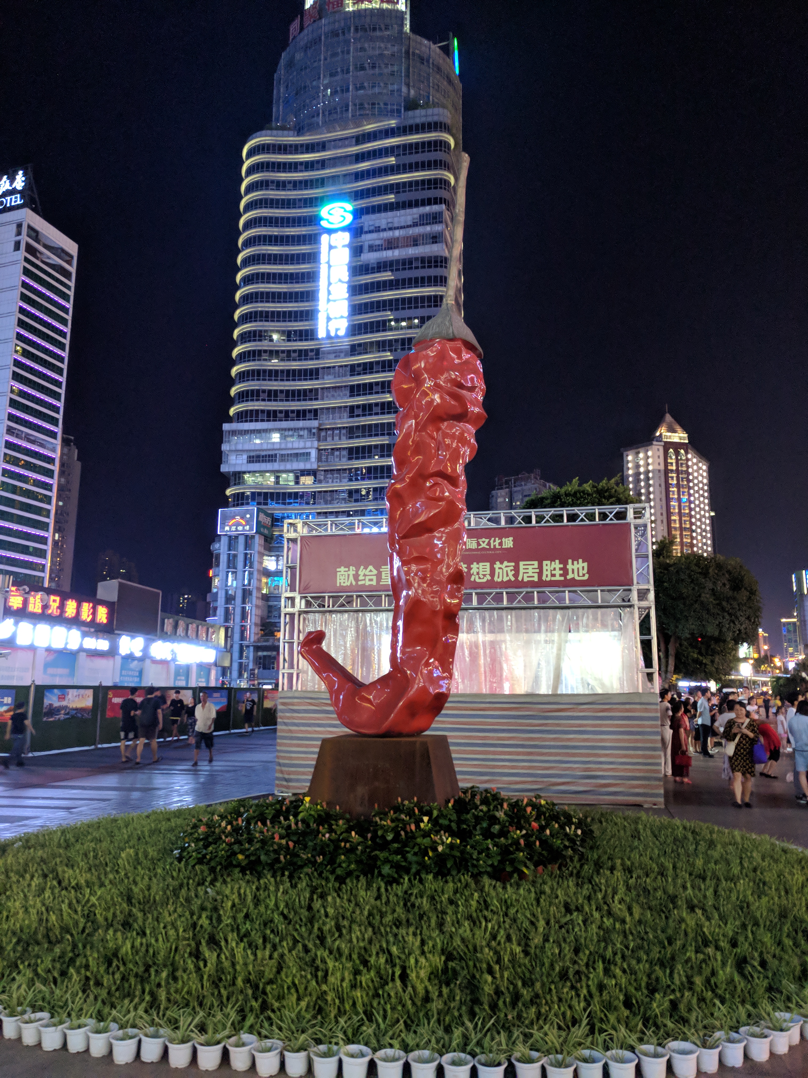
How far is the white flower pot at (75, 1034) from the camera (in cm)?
319.7
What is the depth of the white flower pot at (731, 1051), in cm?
305.9
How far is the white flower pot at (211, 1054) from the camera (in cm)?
301.2
